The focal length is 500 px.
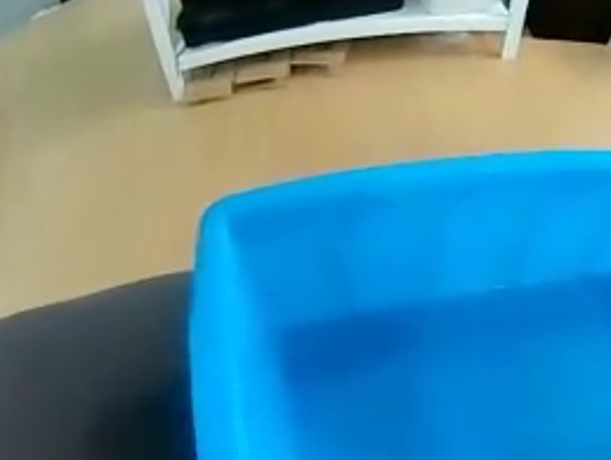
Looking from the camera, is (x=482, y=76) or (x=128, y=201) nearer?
(x=128, y=201)

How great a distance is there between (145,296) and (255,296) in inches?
3.56

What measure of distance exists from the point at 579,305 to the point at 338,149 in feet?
3.784

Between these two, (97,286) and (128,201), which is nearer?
(97,286)

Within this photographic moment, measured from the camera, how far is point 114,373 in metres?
0.211

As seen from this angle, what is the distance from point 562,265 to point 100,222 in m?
1.329

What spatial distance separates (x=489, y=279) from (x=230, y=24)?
150.3 cm

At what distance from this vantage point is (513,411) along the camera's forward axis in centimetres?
15.8

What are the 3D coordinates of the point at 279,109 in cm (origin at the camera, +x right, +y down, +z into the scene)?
(-9.5, -35.7, 146.3)

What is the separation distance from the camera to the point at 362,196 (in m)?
0.146

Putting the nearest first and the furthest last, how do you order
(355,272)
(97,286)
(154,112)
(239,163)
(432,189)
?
(432,189) < (355,272) < (97,286) < (239,163) < (154,112)

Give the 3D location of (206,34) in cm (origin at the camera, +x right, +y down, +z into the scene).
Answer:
(-35.6, -62.6, 149.4)

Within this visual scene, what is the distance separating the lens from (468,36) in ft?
5.334

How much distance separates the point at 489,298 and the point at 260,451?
4.33 inches

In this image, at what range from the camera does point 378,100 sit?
4.668ft

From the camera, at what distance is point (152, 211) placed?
1.294m

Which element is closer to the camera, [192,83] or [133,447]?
[133,447]

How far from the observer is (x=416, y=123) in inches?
52.60

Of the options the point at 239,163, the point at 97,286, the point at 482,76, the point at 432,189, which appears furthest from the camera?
the point at 482,76

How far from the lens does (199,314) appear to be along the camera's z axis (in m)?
0.127

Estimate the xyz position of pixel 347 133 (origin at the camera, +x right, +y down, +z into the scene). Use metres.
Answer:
(0.102, -0.263, 1.346)

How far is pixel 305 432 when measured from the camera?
166mm
